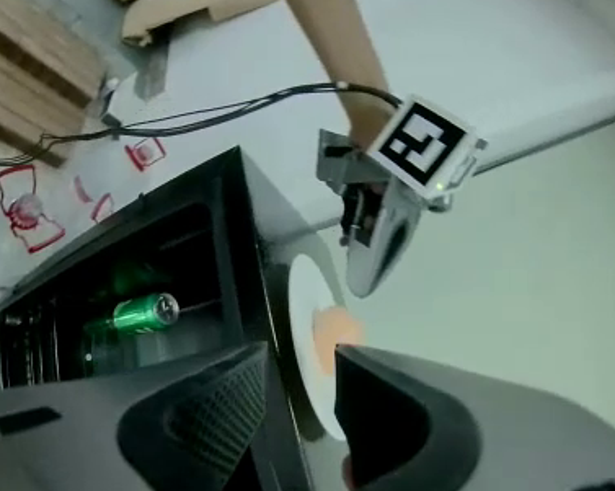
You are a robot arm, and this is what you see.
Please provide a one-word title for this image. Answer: Robotics
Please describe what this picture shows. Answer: A gripper is positioned above a pale surface holding a white plate with an orange-toned item on it, beside a black container with a green can inside, while another gripper-like device bearing a black-and-white marker is held nearby.
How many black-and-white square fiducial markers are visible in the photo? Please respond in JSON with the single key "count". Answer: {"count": 1}
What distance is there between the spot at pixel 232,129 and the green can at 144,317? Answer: 777 millimetres
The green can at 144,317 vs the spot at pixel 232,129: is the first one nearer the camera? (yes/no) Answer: yes
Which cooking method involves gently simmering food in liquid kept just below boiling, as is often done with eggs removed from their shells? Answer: Poaching
